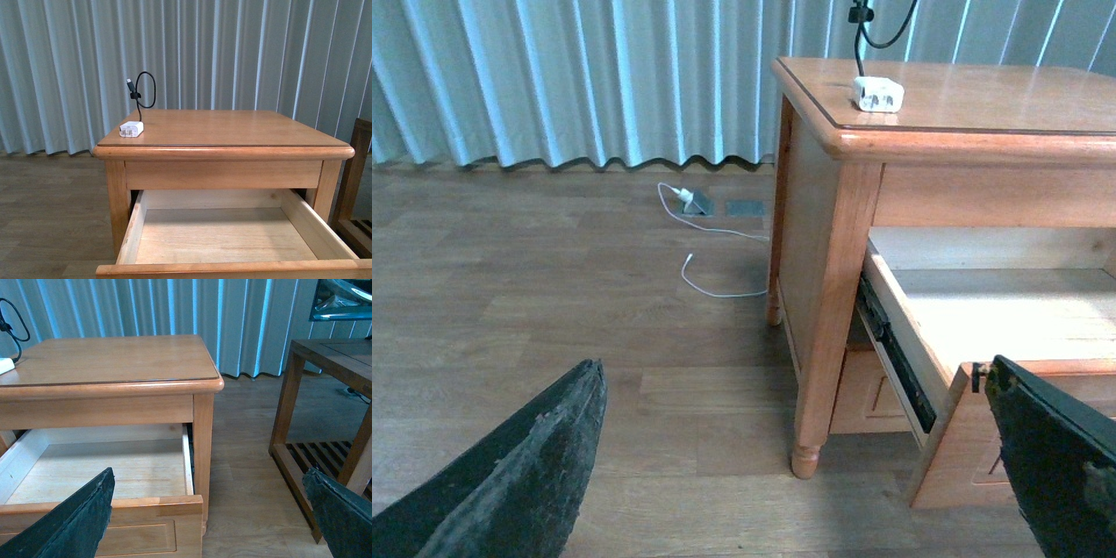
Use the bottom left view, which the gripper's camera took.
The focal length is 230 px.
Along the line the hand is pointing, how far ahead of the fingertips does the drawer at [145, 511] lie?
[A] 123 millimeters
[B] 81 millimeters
A
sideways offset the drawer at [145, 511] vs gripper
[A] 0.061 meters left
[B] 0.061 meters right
A
